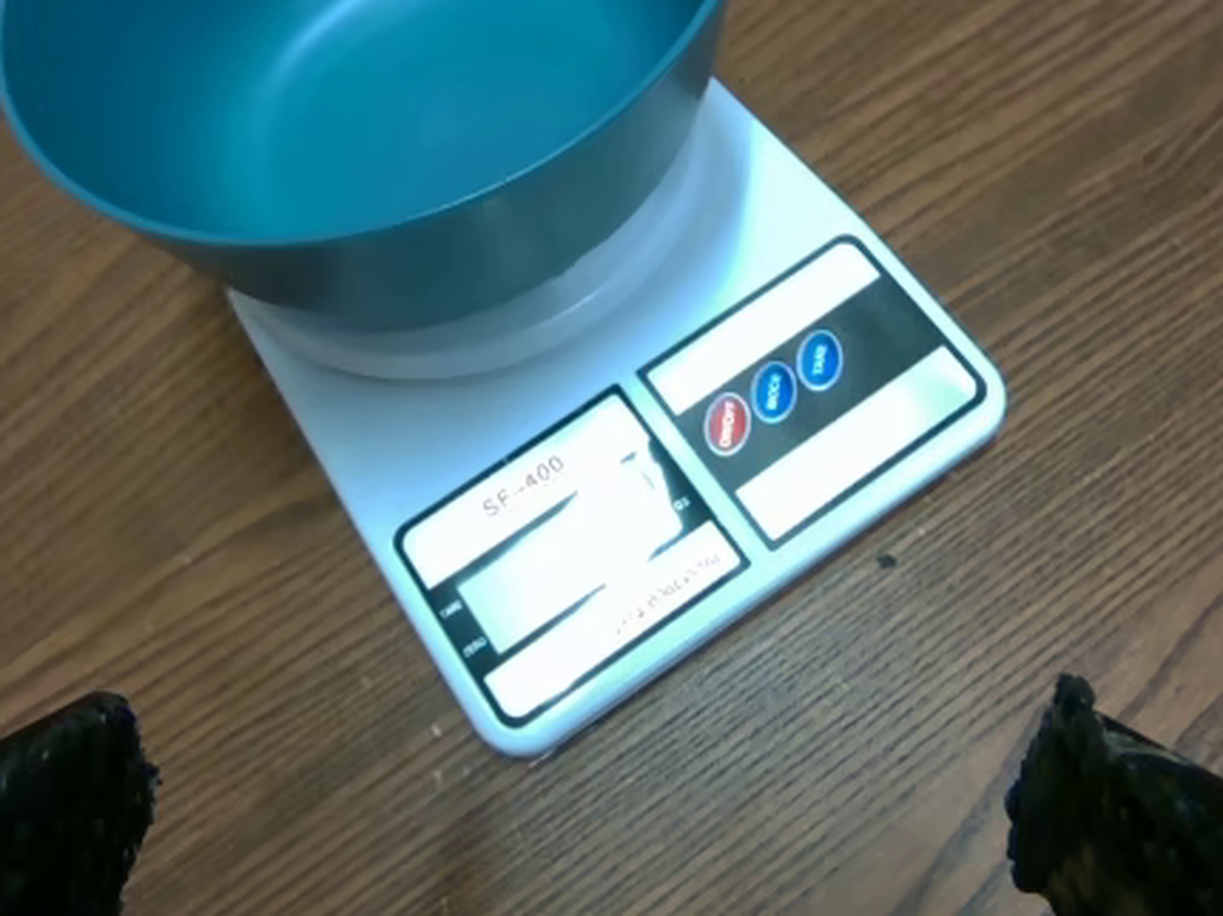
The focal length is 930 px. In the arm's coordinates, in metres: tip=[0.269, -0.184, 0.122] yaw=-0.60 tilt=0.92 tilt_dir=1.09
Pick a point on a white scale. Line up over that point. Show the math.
White scale: at (607, 450)
Spot straight below the gripper: (677, 818)
Gap right in the image ≈ -0.013 m
Gap up in the image ≈ 0.083 m
Image right, in the arm's axes = (cos(yaw), sin(yaw)) = (cos(-0.60), sin(-0.60)) = (0.825, -0.565)
Image up, in the arm's axes = (-sin(yaw), cos(yaw)) = (0.565, 0.825)
Move = gap right × image right + gap up × image up = -0.013 × (0.825, -0.565) + 0.083 × (0.565, 0.825) = (0.036, 0.076) m
Target = tip + move = (0.269, -0.184) + (0.036, 0.076) = (0.305, -0.108) m
Length of the move = √(0.036² + 0.076²) = 0.084 m
Lined up before the move (within 0.02 m)? 0.084 ≥ 0.02, so no
